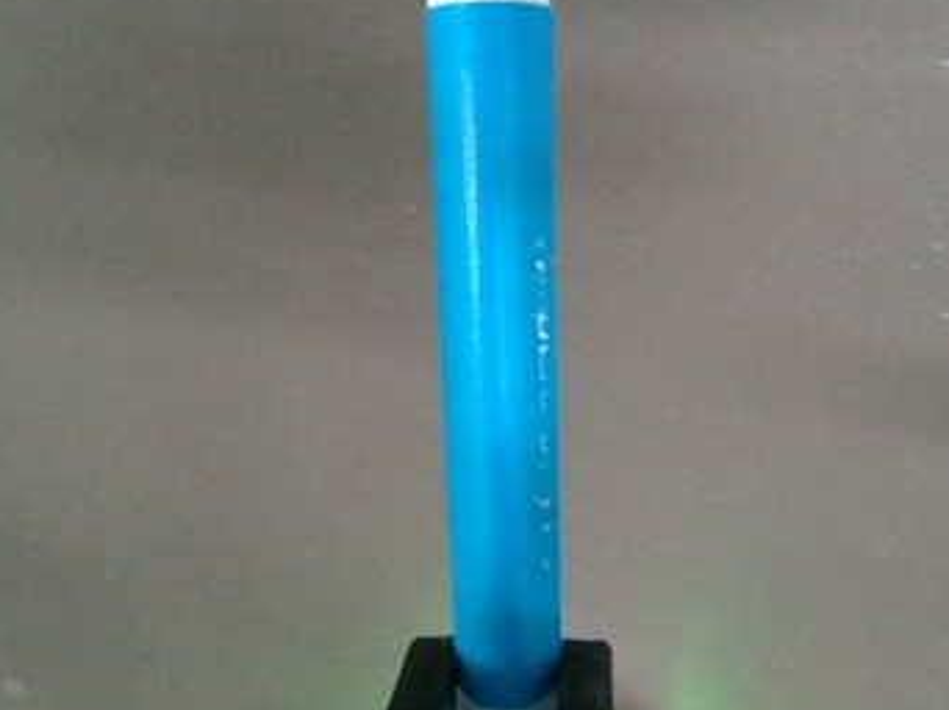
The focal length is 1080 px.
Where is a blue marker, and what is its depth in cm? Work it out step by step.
Pixel: (489, 29)
Edge pixels: (441, 332), (552, 329)
Span in the image = sqrt((552 - 441)**2 + (332 - 329)**2) = 111 px
Physical span ~ 1.4 cm
Depth = focal length * physical span / span in the image = 1080 * 1.4 / 111 = 13.6 cm
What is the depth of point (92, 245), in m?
0.437
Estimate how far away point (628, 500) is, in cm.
49.3
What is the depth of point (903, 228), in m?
0.374
